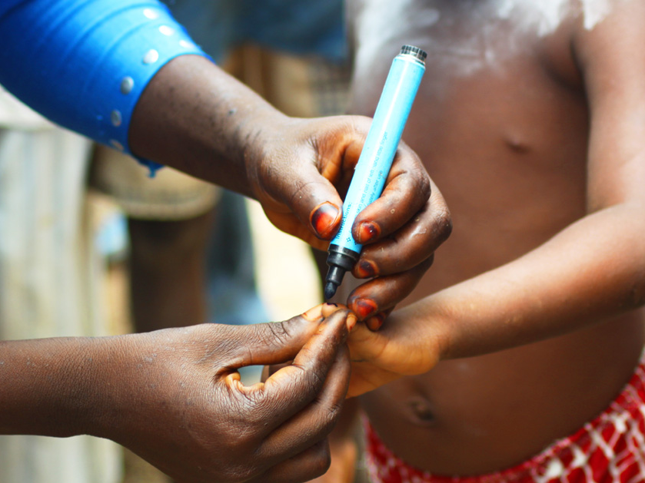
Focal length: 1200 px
Q: Check the length of the blue marker pen at (x=376, y=158). I need it in mm.
A: 122 mm
Q: What's the range from the camera to the blue marker pen at (x=376, y=158) in mm?
A: 548 mm
Q: Give me the width of the blue marker pen at (x=376, y=158), please. I need it in mm.
A: 14 mm
